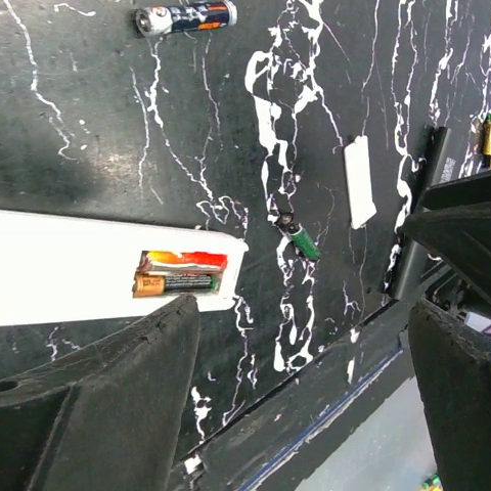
<question>how far ahead along the gripper direction is the small smooth white rectangle @ <357, 164>
Reply in plain English.</question>
<answer>The forward distance from the fingertips along the approach axis to the small smooth white rectangle @ <357, 164> is 157 millimeters.</answer>
<question>What's the remaining forward stroke to the green battery @ <285, 222>? Reply in plain English.</question>
<answer>Measured along the approach axis, the fingertips are short of the green battery @ <285, 222> by 96 millimeters.</answer>
<question>Sideways distance, fingertips to the small battery @ <152, 285>? Reply in plain English.</question>
<answer>The left-right offset of the small battery @ <152, 285> with respect to the end effector is 63 millimeters to the left.</answer>
<question>left/right distance from the fingertips to the green battery @ <285, 222>
Reply in plain English.</question>
<answer>The left-right offset of the green battery @ <285, 222> with respect to the end effector is 11 millimeters to the left.</answer>
<question>From the jaws, how far left or right is the small smooth white rectangle @ <357, 164>? Reply in plain English.</question>
<answer>Compared with the fingertips, the small smooth white rectangle @ <357, 164> sits off to the side by 35 millimeters to the right.</answer>
<question>Advance the TCP 50 millimeters along its approach direction: would it remain short of the small battery @ <152, 285>? Return a boolean.</question>
<answer>False</answer>
